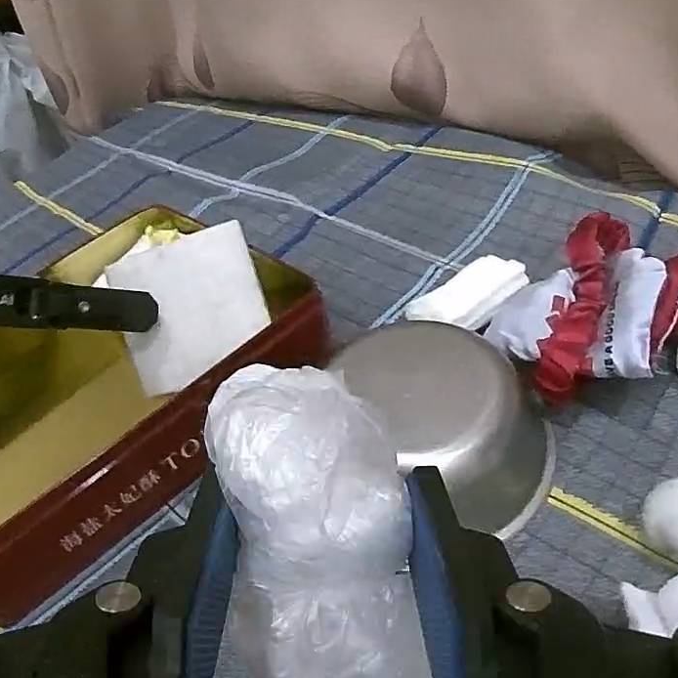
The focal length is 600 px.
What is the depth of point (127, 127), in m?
0.68
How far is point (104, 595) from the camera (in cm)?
7.6
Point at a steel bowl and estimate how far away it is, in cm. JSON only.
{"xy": [452, 403], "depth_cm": 23.4}
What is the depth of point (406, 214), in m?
0.41
